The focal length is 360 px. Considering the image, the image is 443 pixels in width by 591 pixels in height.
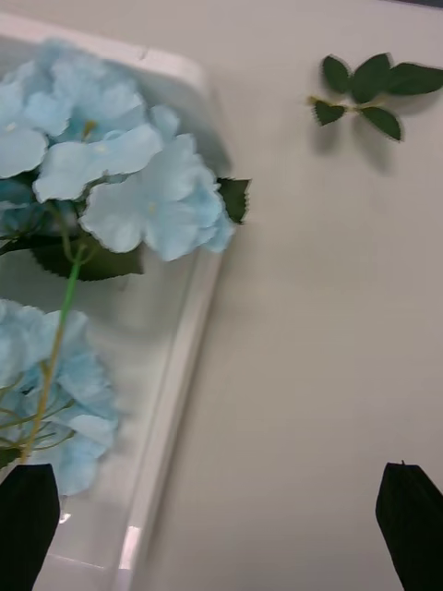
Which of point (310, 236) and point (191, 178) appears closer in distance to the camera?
point (191, 178)

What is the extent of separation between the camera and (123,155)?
195 mm

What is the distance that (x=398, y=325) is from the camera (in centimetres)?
31.4

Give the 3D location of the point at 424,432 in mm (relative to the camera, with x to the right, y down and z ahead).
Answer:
(172, 116, 302)

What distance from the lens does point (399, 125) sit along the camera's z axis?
0.303m

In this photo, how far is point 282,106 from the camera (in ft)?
1.112

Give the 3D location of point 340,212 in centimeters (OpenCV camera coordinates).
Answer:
(10.9, -7.5, 32.6)

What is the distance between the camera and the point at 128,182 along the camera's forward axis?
201 mm

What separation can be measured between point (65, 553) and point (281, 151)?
1.242 ft

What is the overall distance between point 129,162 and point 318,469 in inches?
10.71

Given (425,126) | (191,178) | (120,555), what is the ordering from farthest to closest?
(425,126) → (120,555) → (191,178)

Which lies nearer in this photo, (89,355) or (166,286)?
(89,355)

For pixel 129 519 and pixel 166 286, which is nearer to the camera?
pixel 129 519

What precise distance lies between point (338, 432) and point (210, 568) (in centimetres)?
14.9

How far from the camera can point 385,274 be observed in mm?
319

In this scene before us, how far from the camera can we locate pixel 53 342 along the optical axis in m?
0.231

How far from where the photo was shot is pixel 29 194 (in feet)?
0.817

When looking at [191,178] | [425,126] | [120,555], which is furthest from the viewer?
[425,126]

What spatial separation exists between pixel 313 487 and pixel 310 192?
25.4 cm

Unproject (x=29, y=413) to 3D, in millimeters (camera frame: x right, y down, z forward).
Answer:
(-126, 78, 239)

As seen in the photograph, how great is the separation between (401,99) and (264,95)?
0.429 feet

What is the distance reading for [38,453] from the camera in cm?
25.4

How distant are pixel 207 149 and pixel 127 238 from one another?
10.6cm
